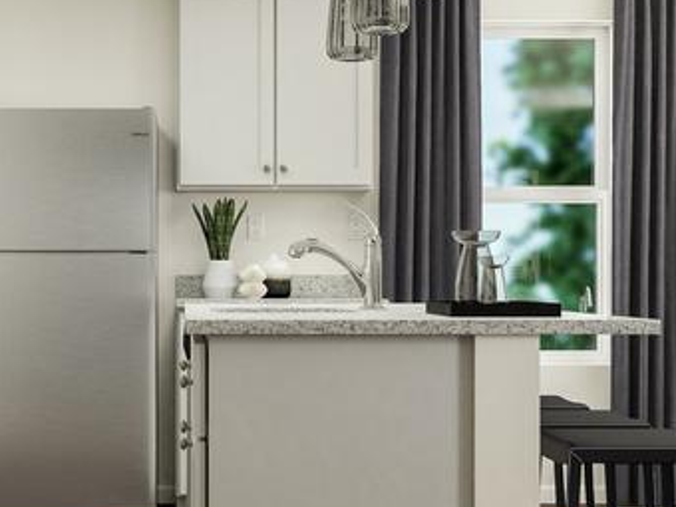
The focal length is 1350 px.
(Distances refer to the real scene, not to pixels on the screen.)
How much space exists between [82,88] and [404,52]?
1.44 metres

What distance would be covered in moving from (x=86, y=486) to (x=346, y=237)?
62.3 inches

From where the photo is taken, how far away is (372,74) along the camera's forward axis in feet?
19.4

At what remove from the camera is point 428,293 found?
592 centimetres

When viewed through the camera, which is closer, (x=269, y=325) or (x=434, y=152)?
(x=269, y=325)

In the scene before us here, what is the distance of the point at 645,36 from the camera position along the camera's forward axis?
6096 mm

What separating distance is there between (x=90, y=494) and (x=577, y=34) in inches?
117

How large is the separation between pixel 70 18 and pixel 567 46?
89.0 inches

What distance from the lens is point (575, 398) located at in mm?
6218

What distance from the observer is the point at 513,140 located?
20.5 feet

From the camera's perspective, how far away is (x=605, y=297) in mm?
6225

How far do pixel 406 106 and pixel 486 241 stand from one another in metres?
2.90

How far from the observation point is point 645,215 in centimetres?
606

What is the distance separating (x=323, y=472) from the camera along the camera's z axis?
295 cm

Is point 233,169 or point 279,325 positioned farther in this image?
point 233,169

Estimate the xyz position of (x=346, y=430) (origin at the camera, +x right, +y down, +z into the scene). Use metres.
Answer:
(0.02, 0.39, 2.96)

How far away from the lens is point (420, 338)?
2.97 m

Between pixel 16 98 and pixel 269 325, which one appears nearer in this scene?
pixel 269 325

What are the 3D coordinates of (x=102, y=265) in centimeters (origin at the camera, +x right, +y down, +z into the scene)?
(-95, 5, 540)

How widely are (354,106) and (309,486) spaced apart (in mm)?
3106

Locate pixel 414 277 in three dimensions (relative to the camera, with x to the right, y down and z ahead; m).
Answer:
(0.33, 0.10, 5.96)
